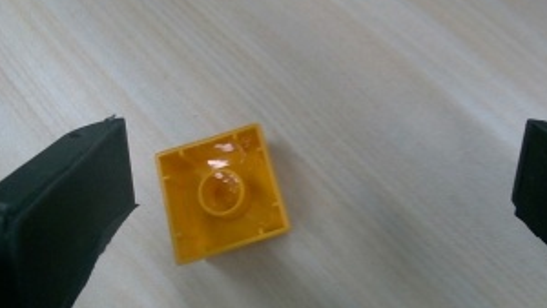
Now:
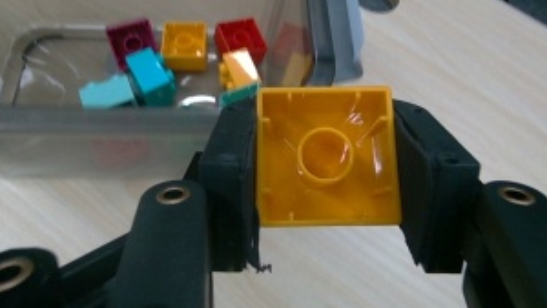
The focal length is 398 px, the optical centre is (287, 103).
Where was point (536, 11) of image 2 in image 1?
out of view
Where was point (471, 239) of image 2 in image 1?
on the gripper
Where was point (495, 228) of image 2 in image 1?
on the gripper
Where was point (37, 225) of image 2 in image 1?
out of view
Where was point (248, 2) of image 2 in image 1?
out of view
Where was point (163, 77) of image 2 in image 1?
out of view
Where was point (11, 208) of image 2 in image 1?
out of view
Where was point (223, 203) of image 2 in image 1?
on the gripper
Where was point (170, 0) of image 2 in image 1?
out of view
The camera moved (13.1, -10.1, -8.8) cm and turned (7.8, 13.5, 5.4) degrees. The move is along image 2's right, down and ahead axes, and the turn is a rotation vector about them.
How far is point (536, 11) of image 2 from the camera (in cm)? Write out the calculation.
Match in image 1: out of view, so can't triangulate
Estimated depth ≈ 135.0 cm
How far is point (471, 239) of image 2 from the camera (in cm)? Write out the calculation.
Match in image 1: it moves with the camera, so can't triangulate
Estimated depth ≈ 6.9 cm
